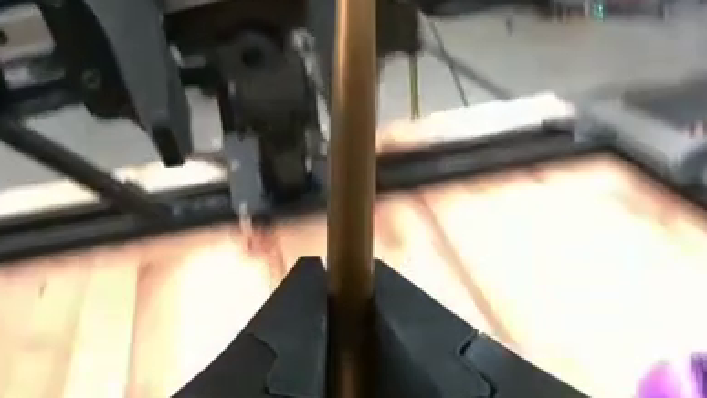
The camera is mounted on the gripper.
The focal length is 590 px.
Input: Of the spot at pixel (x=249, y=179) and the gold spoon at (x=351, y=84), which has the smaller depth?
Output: I'd say the gold spoon at (x=351, y=84).
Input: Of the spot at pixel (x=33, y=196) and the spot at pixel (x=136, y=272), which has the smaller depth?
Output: I'd say the spot at pixel (x=136, y=272).
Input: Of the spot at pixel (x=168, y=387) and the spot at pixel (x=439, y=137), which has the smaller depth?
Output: I'd say the spot at pixel (x=168, y=387).
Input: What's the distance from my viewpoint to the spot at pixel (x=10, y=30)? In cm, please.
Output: It's about 16.1 centimetres away.
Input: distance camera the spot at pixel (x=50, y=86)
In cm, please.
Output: Its depth is about 18.3 centimetres.
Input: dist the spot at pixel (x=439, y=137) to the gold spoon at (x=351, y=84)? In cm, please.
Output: Looks like 65.1 centimetres.
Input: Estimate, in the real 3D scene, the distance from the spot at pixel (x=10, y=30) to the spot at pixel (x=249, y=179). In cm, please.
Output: The distance is about 45.9 centimetres.
